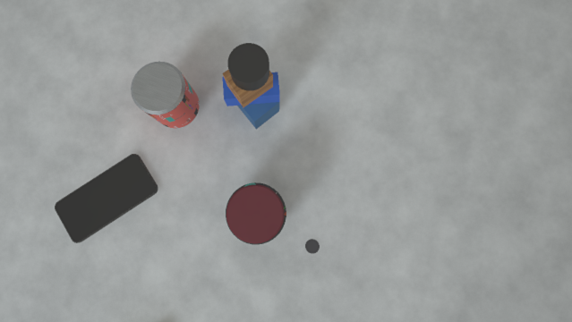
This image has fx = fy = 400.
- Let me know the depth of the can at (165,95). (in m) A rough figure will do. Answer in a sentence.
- It's roughly 0.52 m from the lens.
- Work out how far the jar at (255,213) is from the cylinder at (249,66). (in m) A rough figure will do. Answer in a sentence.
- It's about 0.18 m.
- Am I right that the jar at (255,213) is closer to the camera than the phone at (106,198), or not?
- Yes.
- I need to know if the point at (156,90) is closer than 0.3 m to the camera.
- No.
